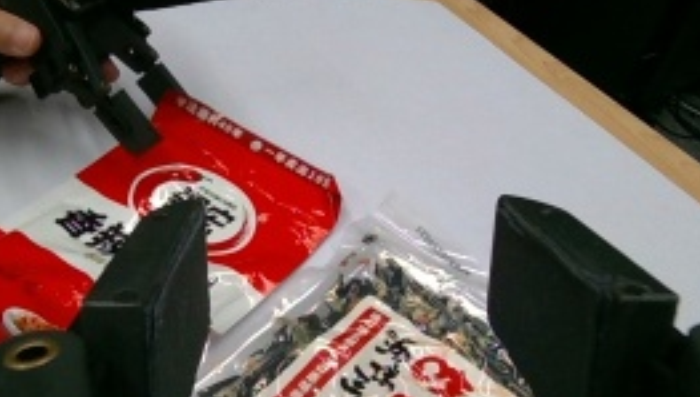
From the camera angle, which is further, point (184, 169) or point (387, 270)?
point (184, 169)

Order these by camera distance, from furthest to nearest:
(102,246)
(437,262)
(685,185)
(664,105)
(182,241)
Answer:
(664,105), (685,185), (437,262), (102,246), (182,241)

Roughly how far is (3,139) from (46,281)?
155 millimetres

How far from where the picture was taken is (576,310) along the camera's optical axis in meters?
0.077

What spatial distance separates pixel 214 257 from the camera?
335mm

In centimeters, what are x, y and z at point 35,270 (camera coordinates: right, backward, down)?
(-16.2, -28.4, 3.7)

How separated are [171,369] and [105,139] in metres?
0.360

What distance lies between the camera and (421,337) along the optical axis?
11.90 inches

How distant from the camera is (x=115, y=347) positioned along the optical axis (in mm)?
66

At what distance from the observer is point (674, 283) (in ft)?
1.246

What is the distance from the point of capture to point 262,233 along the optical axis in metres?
0.354

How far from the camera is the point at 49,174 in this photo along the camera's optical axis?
363 mm

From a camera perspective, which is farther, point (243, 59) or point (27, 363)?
point (243, 59)

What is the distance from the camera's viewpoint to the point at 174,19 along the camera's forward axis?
0.525 m

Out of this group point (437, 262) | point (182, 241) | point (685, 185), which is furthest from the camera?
point (685, 185)

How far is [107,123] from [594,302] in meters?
0.335

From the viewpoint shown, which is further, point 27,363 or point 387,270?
point 387,270

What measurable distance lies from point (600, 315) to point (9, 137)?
413 millimetres

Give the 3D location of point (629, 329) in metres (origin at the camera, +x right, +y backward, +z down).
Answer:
(0.033, -0.072, 0.016)

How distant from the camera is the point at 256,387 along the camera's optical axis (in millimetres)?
266

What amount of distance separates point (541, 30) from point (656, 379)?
5.657ft

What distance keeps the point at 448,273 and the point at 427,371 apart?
0.239 feet

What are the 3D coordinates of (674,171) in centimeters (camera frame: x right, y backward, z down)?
(25.7, -48.1, -2.1)
